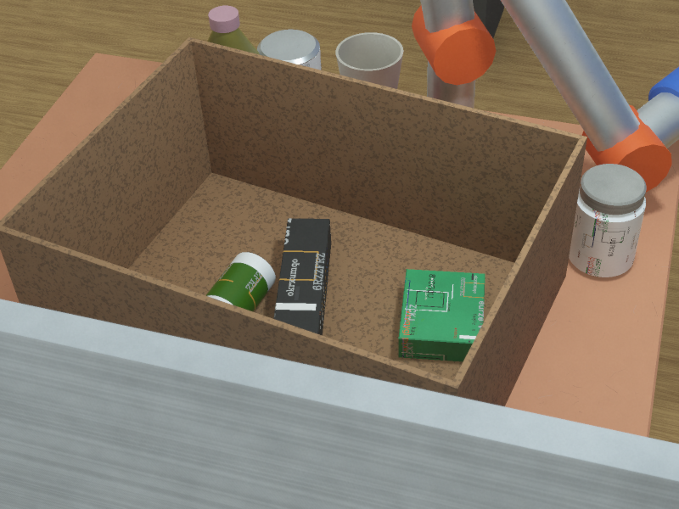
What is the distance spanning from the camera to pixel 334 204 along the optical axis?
3.644ft

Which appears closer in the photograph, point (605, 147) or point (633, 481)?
point (633, 481)

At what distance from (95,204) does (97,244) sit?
42mm

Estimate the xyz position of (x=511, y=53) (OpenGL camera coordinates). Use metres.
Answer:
(0.406, 0.477, -2.546)

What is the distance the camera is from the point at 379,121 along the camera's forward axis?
1.008 meters

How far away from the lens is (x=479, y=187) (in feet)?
3.298

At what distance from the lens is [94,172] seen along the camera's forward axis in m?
0.965

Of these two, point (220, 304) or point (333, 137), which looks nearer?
point (220, 304)

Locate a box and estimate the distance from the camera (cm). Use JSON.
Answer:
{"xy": [440, 314], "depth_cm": 96.9}

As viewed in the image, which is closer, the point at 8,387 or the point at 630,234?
the point at 8,387

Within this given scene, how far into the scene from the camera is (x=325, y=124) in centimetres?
104.2

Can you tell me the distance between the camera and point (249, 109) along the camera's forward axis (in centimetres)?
107.6

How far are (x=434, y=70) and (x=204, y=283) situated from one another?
0.303 m

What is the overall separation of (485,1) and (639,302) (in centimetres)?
149.3

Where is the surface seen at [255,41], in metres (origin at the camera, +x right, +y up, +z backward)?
(-0.206, 0.520, -2.625)

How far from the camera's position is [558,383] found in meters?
0.945

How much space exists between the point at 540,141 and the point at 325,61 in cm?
166.5

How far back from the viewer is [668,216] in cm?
109.3
